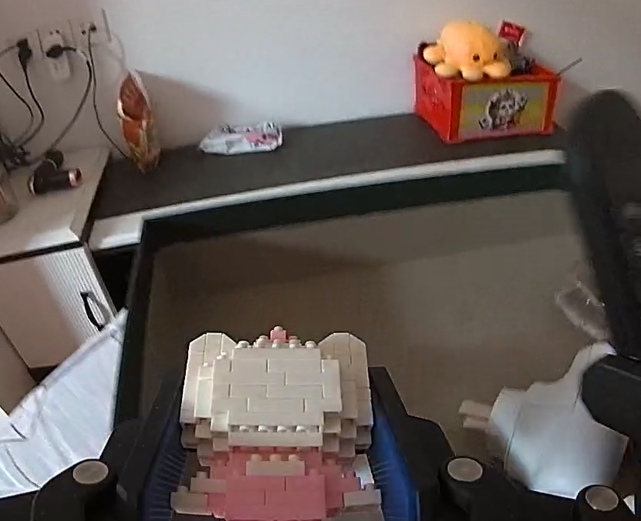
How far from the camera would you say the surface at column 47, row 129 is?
It's roughly 99.7 centimetres from the lens.
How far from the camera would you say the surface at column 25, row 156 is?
It's roughly 100.3 centimetres from the lens.
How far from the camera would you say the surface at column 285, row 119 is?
It's roughly 115.9 centimetres from the lens.
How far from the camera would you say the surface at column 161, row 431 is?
It's roughly 8.5 centimetres from the lens.
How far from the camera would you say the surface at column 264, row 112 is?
It's roughly 113.4 centimetres from the lens.
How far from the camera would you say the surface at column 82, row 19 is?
It's roughly 88.1 centimetres from the lens.
